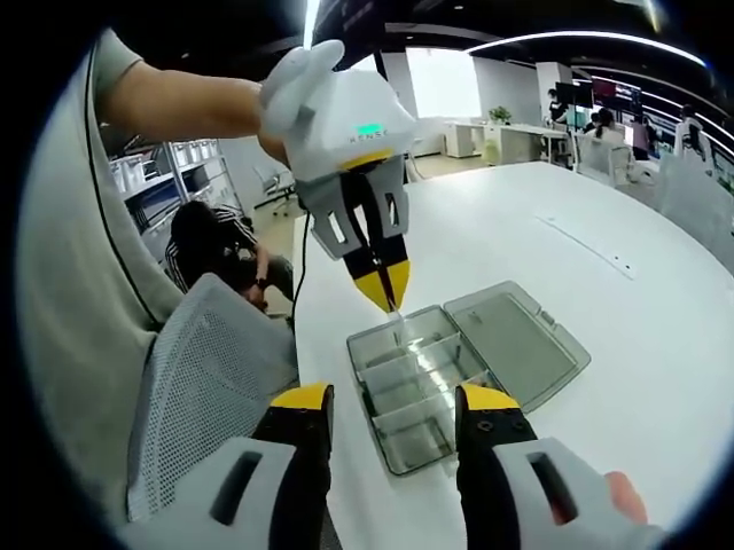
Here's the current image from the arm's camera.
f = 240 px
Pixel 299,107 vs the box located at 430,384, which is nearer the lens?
pixel 299,107
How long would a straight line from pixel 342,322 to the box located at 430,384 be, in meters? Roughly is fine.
0.16 meters
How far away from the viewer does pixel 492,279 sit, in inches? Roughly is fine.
14 inches
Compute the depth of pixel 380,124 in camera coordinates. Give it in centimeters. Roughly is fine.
10 centimeters
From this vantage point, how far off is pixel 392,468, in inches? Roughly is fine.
7 inches
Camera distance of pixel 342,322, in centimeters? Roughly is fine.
35 centimeters
